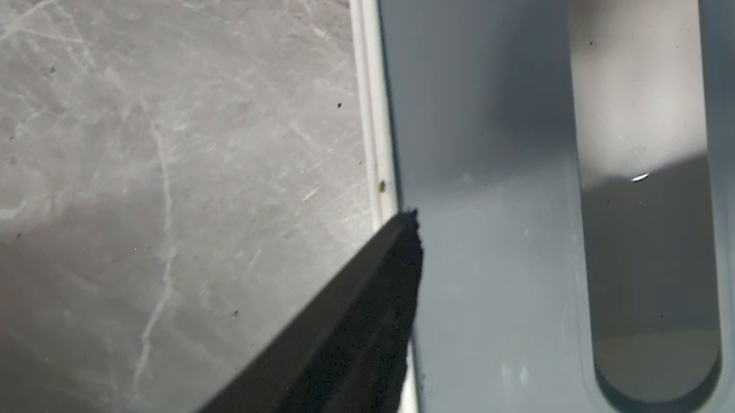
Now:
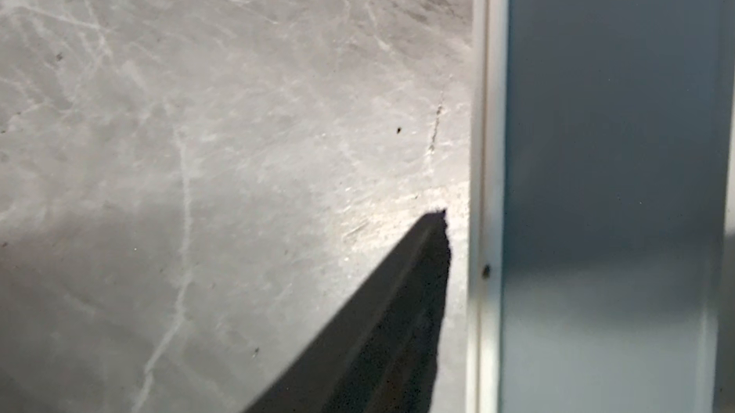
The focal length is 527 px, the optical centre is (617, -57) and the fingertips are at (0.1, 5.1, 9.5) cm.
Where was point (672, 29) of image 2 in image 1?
out of view
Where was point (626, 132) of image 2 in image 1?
[479, 66]
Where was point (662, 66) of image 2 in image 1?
[502, 5]
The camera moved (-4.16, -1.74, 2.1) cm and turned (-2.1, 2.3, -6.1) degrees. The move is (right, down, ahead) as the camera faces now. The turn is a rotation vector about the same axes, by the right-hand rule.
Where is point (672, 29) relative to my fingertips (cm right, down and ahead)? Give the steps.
Same point in image 1: out of view, so can't triangulate
Depth by eye ≈ 9.8 cm
Right of the camera = (x - centre x) · depth / focal length = (672 - 617) · 9.8 / 527 = 1.0 cm
Down from the camera = (y - centre y) · depth / focal length = (29 - (-57)) · 9.8 / 527 = 1.6 cm
From the fingertips = (right, down, depth) - fingertips = (1.0, 1.6, 9.8) - (0.1, 5.1, 9.5) = (0.9, -3.5, 0.3) cm
Between the fingers? no
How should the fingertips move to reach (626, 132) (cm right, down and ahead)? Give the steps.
Same point in image 1: (479, 66)
Lens distortion: small
With the camera's turn undone = (479, 66) rotated by (2.1, -2.3, 6.1) degrees = (446, 31)
Disparity in x = 446 - 626 = -180 px
Pixels from centre = 446 - 617 = -171 px
Depth = (focal length · move right - pixels from centre · move ahead) / disparity = (527 · (-4.16) - (-171) · 2.1) / (-180) = (-2192.32 - (-359.1)) / (-180) = -1833.22 / (-180) = 10.2 cm
Right of the camera ≈ 0.2 cm
Down from the camera ≈ 3.4 cm
From the fingertips = (right, down, depth) - fingertips = (0.2, 3.4, 10.2) - (0.1, 5.1, 9.5) = (0.1, -1.7, 0.7) cm
Between the fingers? maybe
